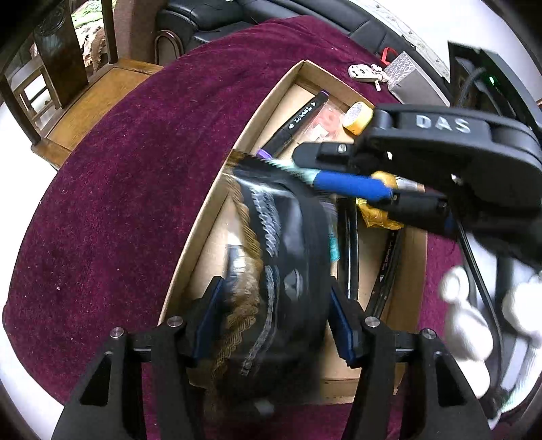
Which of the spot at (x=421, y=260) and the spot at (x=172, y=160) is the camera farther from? The spot at (x=421, y=260)
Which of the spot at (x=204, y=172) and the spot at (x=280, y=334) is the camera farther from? The spot at (x=204, y=172)
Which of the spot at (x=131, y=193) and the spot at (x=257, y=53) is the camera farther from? The spot at (x=257, y=53)
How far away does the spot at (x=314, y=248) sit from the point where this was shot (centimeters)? 9.7 cm
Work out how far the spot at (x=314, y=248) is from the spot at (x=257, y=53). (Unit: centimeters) 25.5 cm
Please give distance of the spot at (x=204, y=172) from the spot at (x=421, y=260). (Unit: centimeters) 22.7 cm
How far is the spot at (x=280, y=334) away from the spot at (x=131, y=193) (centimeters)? 12.6 cm
